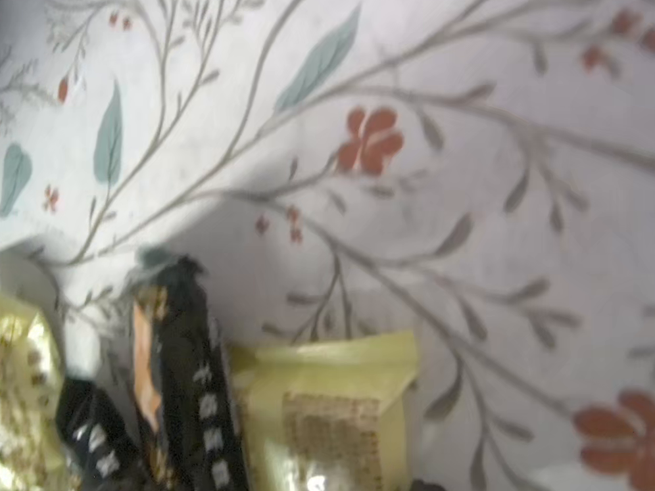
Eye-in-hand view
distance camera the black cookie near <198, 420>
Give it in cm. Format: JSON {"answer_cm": 9.3}
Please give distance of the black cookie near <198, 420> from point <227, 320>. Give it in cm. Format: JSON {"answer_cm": 3.7}
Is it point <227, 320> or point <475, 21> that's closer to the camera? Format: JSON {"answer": "point <475, 21>"}
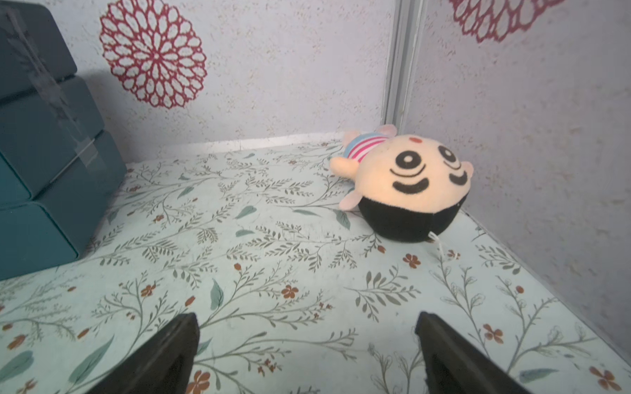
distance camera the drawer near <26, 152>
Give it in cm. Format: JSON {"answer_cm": 20.7}
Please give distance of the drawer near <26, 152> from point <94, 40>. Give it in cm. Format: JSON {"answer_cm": 30.1}
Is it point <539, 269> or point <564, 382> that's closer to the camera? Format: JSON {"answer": "point <564, 382>"}
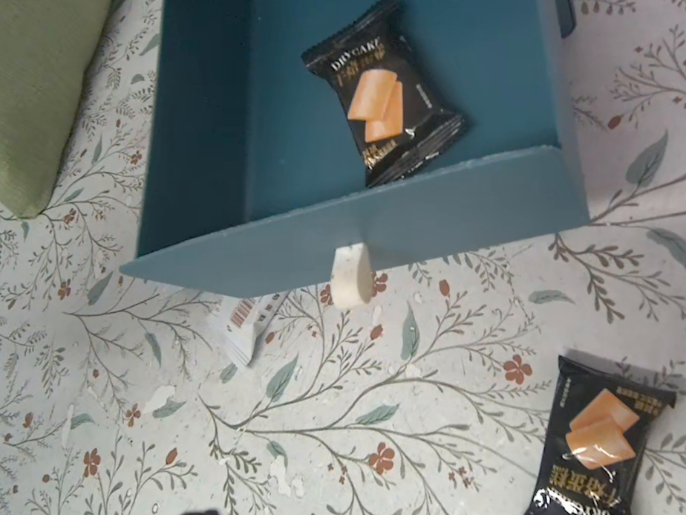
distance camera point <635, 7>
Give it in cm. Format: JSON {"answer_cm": 26.6}
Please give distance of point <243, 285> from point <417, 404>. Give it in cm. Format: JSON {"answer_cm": 11.0}
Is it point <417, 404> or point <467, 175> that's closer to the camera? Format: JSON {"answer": "point <467, 175>"}
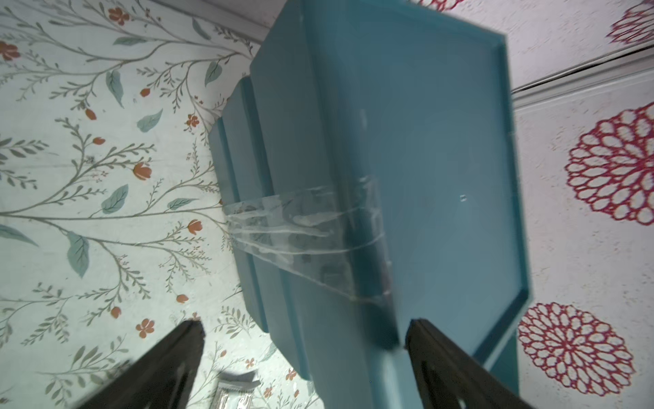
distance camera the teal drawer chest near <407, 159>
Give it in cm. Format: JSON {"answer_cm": 11.0}
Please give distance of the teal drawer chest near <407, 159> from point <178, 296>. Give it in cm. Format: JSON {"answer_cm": 26.0}
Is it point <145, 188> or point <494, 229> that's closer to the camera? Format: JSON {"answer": "point <494, 229>"}
